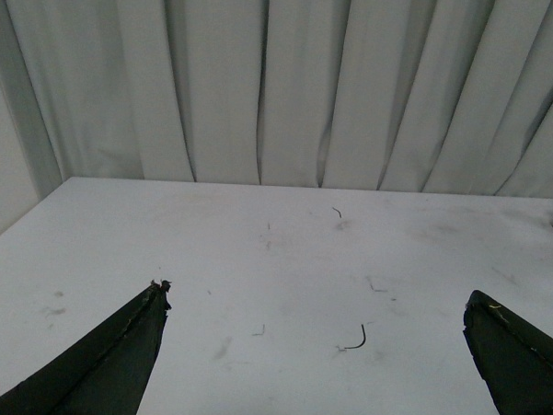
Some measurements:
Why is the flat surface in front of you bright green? It isn't green; it's whitish.
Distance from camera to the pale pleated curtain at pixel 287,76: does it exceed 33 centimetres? yes
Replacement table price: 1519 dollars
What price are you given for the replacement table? 1519 dollars
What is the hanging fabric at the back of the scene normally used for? It is a curtain, normally used to block light or screen off an area.
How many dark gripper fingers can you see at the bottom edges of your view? There are two gripper fingers in view.
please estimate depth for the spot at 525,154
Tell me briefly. Roughly 63.4 centimetres from the viewpoint.
